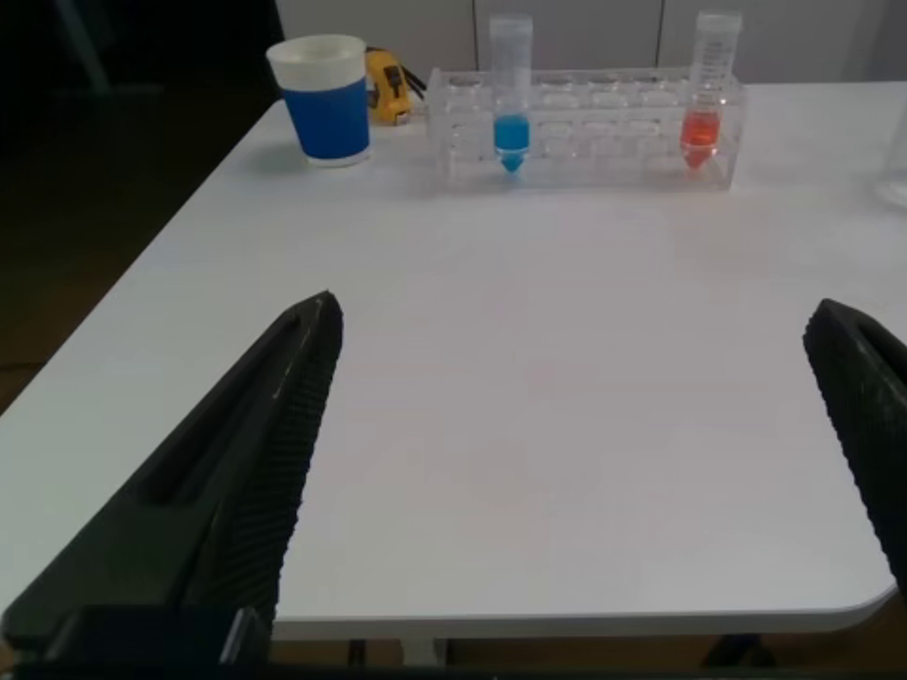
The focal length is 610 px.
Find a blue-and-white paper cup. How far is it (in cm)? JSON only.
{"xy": [320, 67], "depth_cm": 46.8}
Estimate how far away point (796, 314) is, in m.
0.360
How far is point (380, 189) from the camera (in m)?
0.494
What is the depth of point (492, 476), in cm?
27.6
